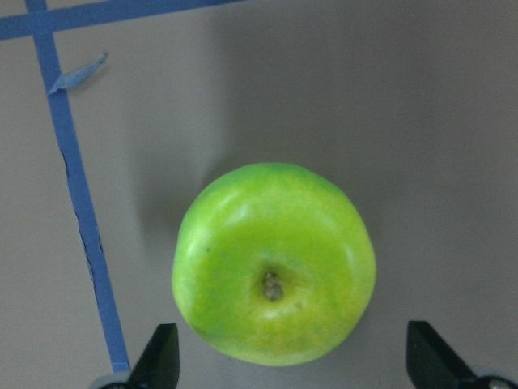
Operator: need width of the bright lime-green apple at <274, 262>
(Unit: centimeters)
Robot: 8.4
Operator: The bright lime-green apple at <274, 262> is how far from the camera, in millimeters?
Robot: 147
